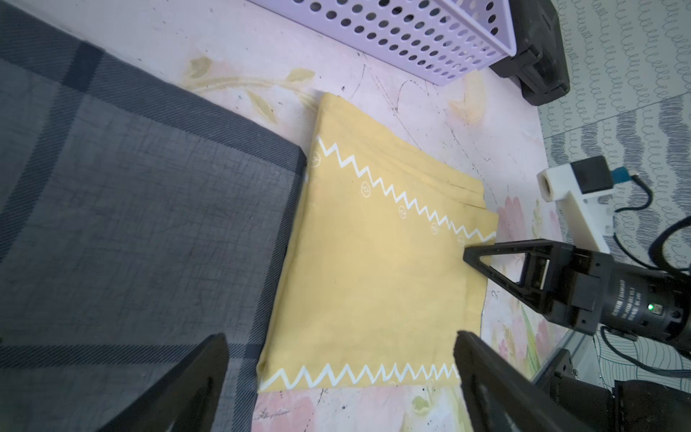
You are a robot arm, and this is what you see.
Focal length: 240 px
Please state the horizontal and vertical adjustment that aligns the gripper's axis with the basket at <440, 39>. Roughly is fine. Reply in plain English.
Answer:
You'd go 94 millimeters right and 120 millimeters up.
Please state the horizontal and vertical adjustment that aligns the gripper's axis with the grey cloth at <149, 189>. Roughly is fine. Reply in plain English.
Answer:
You'd go 98 millimeters left and 41 millimeters up.
Gripper pointing at the yellow cloth at <380, 290> with under 50 millimeters of offset from its axis?
Answer:
No
Along the line the hand is pointing, how far ahead of the fingertips does the basket lie? Roughly is fine. Reply in plain English.
Answer:
213 millimeters or so.
How far in front of the end effector tip, along its axis, is the yellow cloth at <380, 290>? Roughly is fine. Reply in plain English.
Answer:
Approximately 87 millimeters.
would 30 millimeters of forward travel leave the gripper short of the grey cloth at <149, 189>
Answer:
Yes
